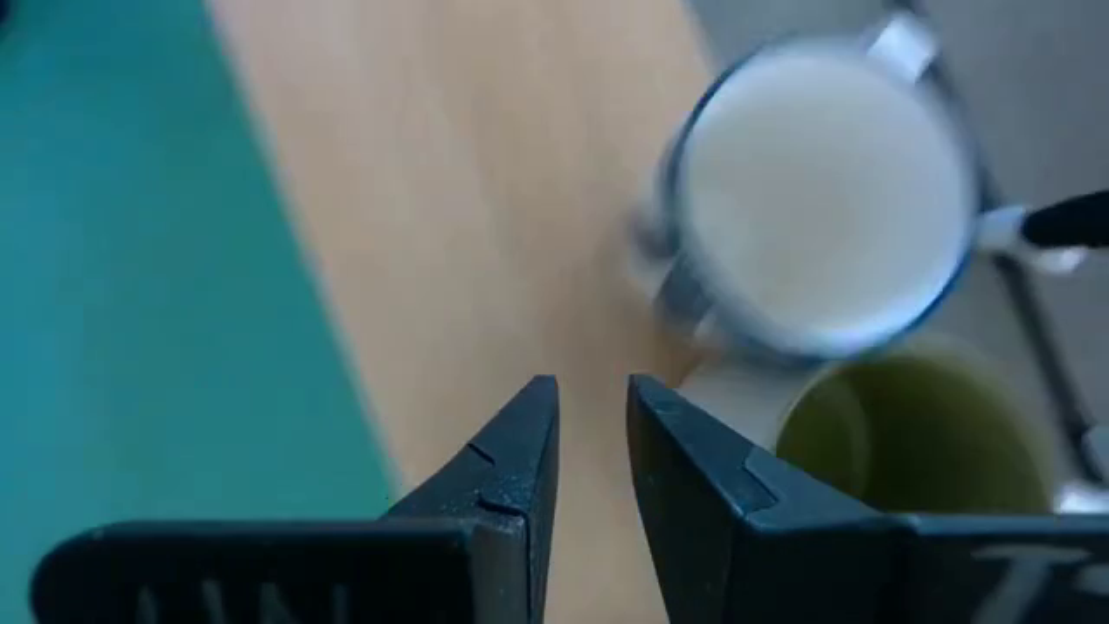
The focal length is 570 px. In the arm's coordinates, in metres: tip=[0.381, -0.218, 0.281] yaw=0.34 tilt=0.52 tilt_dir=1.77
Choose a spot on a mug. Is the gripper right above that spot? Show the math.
Mug: pixel (810, 227)
Where the gripper would land: (551, 404)
Offset right in the image ~ 0.066 m
Offset up in the image ~ 0.051 m
Image right, in the arm's axes = (cos(yaw), sin(yaw)) = (cos(0.34), sin(0.34)) = (0.943, 0.333)
Image up, in the arm's axes = (-sin(yaw), cos(yaw)) = (-0.333, 0.943)
Move = offset right * image right + offset up * image up = 0.066 * (0.943, 0.333) + 0.051 * (-0.333, 0.943) = (0.045, 0.070) m
Goal = tip + move = (0.381, -0.218) + (0.045, 0.070) = (0.426, -0.148) m
Distance to move = sqrt(0.045**2 + 0.070**2) = 0.083 m
Lined up (within 0.02 m)? 0.083 >= 0.02, so no
